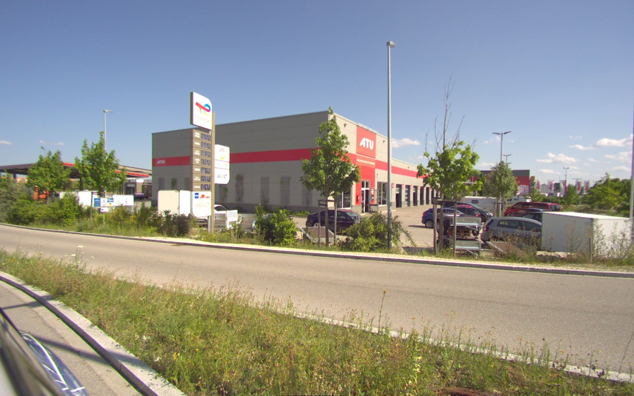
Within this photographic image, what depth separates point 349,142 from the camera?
41.6 feet

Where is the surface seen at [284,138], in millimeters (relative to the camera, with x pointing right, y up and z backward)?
(-2582, 5279, -30653)

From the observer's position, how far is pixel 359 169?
1242 centimetres

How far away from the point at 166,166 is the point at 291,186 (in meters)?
18.4

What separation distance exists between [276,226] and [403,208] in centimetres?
4197

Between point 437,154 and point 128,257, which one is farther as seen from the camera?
point 437,154

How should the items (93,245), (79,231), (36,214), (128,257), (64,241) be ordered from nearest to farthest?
(128,257), (93,245), (64,241), (79,231), (36,214)

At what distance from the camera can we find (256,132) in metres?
32.4

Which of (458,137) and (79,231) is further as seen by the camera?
(79,231)

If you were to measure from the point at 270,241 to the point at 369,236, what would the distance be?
462 cm

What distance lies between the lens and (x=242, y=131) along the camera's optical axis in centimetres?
3331

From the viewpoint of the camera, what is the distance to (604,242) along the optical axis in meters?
9.07

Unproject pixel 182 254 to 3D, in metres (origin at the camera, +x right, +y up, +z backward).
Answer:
(-3.92, -1.70, -9.94)

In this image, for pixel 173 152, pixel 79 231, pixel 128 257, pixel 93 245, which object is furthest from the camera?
pixel 173 152

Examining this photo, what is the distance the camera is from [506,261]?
8665mm

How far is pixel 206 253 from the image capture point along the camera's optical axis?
10.2m

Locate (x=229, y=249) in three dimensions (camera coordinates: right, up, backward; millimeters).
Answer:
(-2679, -1654, -10721)

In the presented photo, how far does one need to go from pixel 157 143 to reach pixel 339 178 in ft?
114

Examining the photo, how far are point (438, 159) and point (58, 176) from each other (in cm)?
2675

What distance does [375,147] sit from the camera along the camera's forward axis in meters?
37.9

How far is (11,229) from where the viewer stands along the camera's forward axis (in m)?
20.4

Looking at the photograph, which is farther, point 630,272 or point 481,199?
point 481,199

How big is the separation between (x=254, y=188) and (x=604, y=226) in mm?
26438
